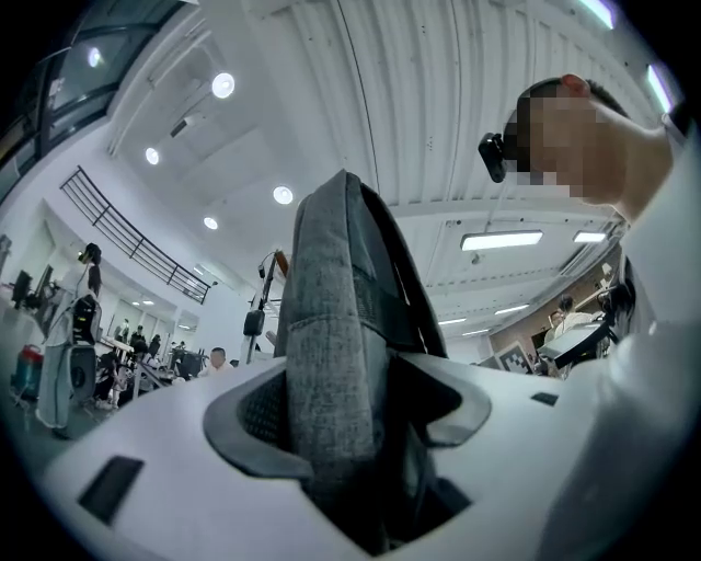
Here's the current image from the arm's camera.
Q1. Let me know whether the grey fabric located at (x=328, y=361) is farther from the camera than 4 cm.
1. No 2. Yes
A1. 2

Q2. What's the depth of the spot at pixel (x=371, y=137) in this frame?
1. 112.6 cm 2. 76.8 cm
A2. 1

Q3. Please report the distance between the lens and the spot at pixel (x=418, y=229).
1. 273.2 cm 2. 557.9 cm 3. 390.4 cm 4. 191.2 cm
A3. 4

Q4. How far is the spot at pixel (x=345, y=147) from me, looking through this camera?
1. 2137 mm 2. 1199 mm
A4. 2

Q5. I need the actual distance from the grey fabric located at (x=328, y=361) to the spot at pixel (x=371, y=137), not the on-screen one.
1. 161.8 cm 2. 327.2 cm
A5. 1

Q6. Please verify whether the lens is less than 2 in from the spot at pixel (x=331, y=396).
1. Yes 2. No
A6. 2

